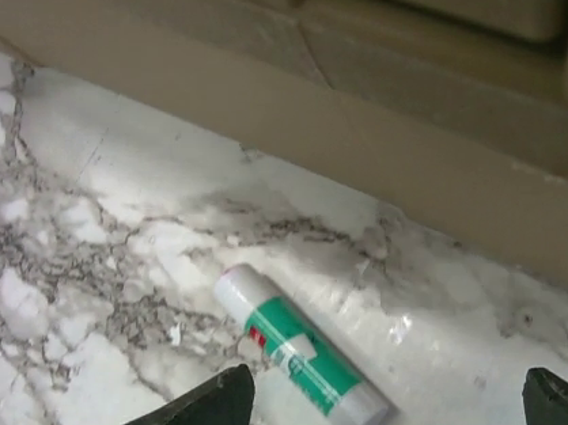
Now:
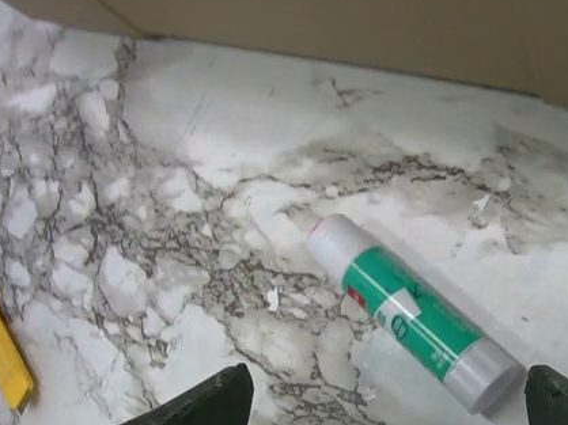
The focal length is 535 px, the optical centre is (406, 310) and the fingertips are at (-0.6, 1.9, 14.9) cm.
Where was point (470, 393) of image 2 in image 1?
out of view
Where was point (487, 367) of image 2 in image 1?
[367, 405]
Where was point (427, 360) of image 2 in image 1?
[315, 397]
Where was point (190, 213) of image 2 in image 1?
[94, 245]
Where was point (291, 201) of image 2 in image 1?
[194, 245]
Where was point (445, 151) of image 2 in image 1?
[334, 216]
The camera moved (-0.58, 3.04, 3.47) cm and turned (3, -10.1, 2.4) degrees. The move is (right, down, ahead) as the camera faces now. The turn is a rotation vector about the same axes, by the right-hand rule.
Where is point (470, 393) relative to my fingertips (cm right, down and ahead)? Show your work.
In image 1: out of view, so can't triangulate
Depth by eye ≈ 15.0 cm
Right of the camera = (x - centre x) × depth / focal length = (470 - 406) × 15.0 / 535 = 1.8 cm
Down from the camera = (y - centre y) × depth / focal length = (393 - 310) × 15.0 / 535 = 2.3 cm
Offset = (right, down, depth) - fingertips = (1.8, 2.3, 15.0) - (-0.6, 1.9, 14.9) = (2.4, 0.4, 0.1) cm
Between the fingers? maybe
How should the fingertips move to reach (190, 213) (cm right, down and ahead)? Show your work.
In image 1: (94, 245)
Lens distortion: small
Corrected for the turn = (94, 245) rotated by (-3, 10.1, -2.4) degrees = (209, 288)
Parallax in y = 288 - 213 = 75 px
Pixels from centre = 288 - 310 = -22 px
Depth = (focal length × move down - pixels from centre × move ahead) / parallax = (535 × 3.04 - (-22) × 3.47) / 75 = (1626.4 - (-76.34)) / 75 = 1702.74 / 75 = 22.7 cm
Right of the camera = (x - centre x) × depth / focal length = (190 - 406) × 22.7 / 535 = -9.2 cm
Down from the camera = (y - centre y) × depth / focal length = (213 - 310) × 22.7 / 535 = -4.1 cm
Offset = (right, down, depth) - fingertips = (-9.2, -4.1, 22.7) - (-0.6, 1.9, 14.9) = (-8.6, -6.0, 7.8) cm
Between the fingers? no
